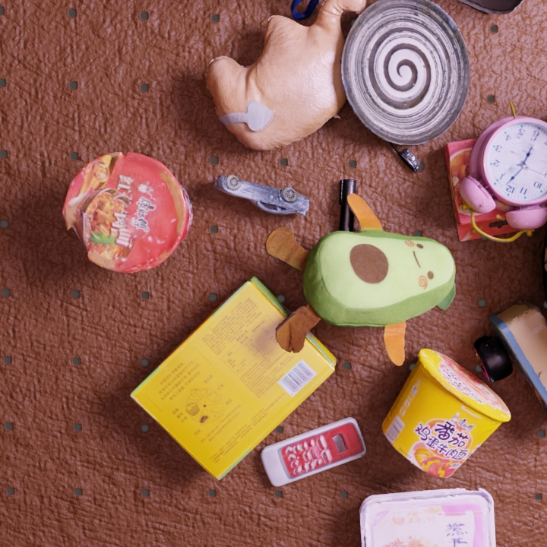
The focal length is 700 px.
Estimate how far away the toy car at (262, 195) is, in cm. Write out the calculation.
Opposite edges: (214, 185), (309, 206)
Real size ~ 12.2 cm
Size in the image = sqrt((309 - 214)**2 + (206 - 185)**2) = 97 px
Distance = focal length * real size / size in the image = 700 * 12.2 / 97 = 88.0 cm
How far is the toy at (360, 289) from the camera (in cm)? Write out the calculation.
Opposite edges: (267, 252), (451, 252)
Real size ~ 22.4 cm
Size in the image = 451 - 267 = 184 px
Distance = focal length * real size / size in the image = 700 * 22.4 / 184 = 85.2 cm
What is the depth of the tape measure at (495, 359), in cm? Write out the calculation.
Opposite edges: (482, 336), (503, 379)
Real size ~ 6.2 cm
Size in the image = sqrt((503 - 482)**2 + (379 - 336)**2) = 48 px
Distance = focal length * real size / size in the image = 700 * 6.2 / 48 = 90.4 cm
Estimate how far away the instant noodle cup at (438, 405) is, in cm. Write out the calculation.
Opposite edges: (419, 352), (509, 421)
Real size ~ 14.2 cm
Size in the image = sqrt((509 - 419)**2 + (421 - 352)**2) = 113 px
Distance = focal length * real size / size in the image = 700 * 14.2 / 113 = 88.0 cm
